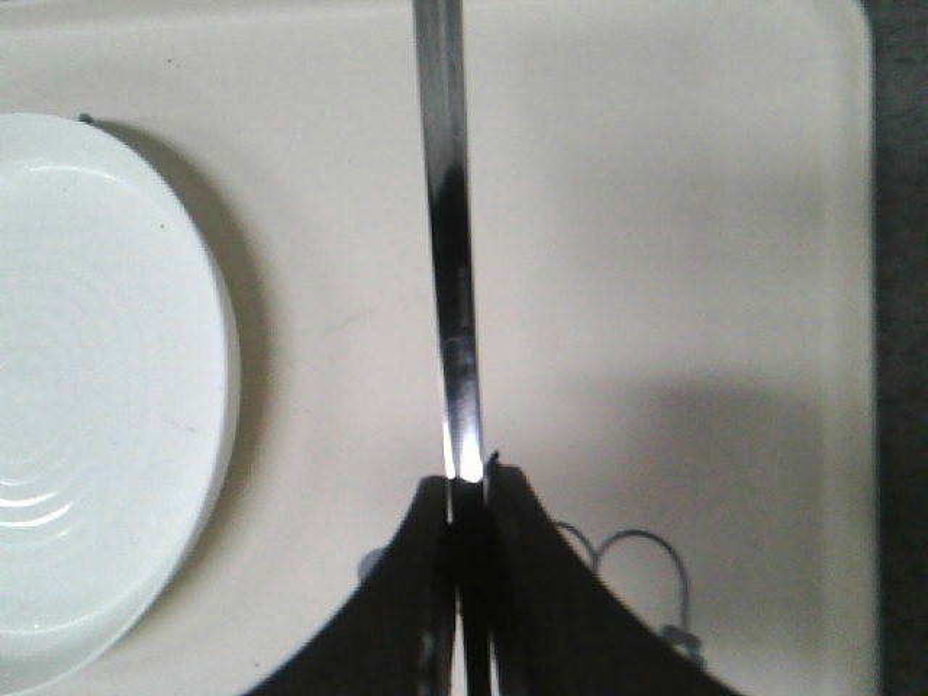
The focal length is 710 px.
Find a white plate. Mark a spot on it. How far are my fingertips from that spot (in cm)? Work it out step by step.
Where the fingertips would meet: pixel (477, 527), depth ≈ 11.7 cm
White plate: pixel (121, 377), depth ≈ 23.3 cm
Ahead = object depth - fingertip depth = 23.3 - 11.7 = 11.6 cm
Right of the fingertips ≈ -11.3 cm
Down from the fingertips ≈ -1.7 cm
Total distance = √(ahead² + right² + down²) = √(11.6² + (-11.3)² + (-1.7)²) = 16.3 cm
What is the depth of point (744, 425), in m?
0.182
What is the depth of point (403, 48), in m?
0.224
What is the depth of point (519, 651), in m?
0.069
